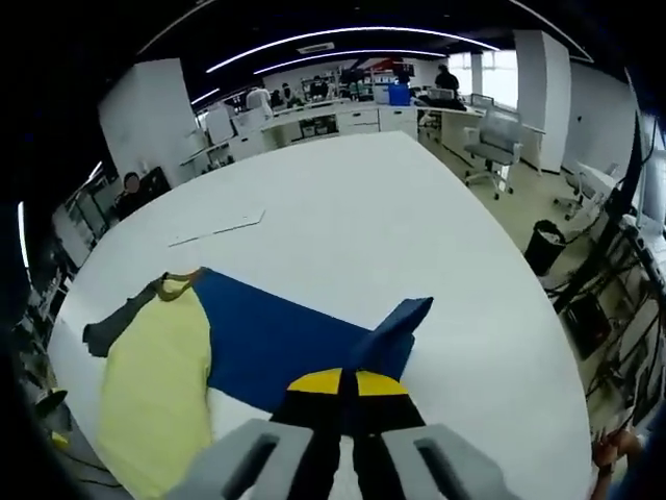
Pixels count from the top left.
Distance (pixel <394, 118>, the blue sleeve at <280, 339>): 2279 millimetres.
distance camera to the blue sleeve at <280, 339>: 235 millimetres.
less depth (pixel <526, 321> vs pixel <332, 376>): Pixel <332, 376>.
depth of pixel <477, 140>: 1769 millimetres.
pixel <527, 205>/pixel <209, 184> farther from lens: Pixel <527, 205>.
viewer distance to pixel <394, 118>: 1777 millimetres.
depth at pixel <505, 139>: 1538 millimetres.
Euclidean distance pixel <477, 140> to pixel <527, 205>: 883 millimetres.
